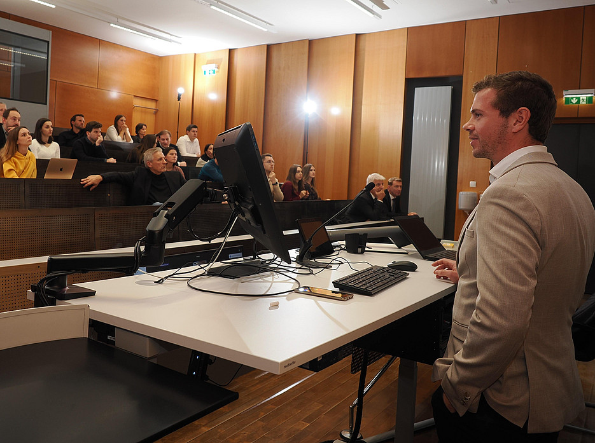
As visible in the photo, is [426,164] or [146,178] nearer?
[146,178]

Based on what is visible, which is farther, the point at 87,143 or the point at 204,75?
the point at 204,75

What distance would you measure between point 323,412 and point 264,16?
22.3ft

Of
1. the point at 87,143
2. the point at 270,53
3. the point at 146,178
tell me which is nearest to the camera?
the point at 146,178

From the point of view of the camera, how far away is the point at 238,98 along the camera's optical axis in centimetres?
944

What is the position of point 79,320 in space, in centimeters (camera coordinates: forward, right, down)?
(107, -48, 22)

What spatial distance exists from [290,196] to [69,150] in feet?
10.3

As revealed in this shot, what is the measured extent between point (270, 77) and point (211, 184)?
7841 mm

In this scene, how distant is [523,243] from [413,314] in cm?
62

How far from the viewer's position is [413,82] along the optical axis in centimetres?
786

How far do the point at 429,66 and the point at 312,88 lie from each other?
2107 mm

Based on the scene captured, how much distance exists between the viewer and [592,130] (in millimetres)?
6652

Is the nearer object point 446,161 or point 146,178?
point 146,178

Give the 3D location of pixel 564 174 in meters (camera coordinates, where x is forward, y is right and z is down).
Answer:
(1.24, 0.68, -0.12)

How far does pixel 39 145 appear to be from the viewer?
19.2 feet

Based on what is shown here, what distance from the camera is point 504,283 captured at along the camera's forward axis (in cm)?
108

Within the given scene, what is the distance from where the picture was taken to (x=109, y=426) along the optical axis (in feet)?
2.30

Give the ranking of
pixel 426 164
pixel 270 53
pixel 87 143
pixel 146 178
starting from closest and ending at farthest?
1. pixel 146 178
2. pixel 87 143
3. pixel 426 164
4. pixel 270 53

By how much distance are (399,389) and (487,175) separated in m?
6.20

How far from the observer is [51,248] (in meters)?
2.64

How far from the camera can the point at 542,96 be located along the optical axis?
4.10ft

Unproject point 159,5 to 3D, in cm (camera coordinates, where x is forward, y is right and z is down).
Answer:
(750, -215, -337)

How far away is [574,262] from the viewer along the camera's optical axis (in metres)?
1.14
